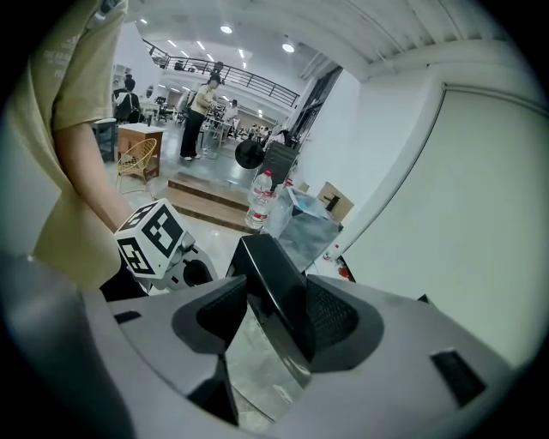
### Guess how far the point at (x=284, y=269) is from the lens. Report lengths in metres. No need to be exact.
0.10 metres.

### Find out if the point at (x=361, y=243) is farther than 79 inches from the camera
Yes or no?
No.

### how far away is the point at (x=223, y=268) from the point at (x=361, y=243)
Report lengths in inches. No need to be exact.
54 inches.

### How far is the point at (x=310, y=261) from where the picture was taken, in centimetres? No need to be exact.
134 centimetres.

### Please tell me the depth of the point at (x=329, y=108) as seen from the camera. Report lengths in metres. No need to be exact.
2.04 metres.

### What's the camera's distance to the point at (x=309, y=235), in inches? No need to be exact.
43 inches.

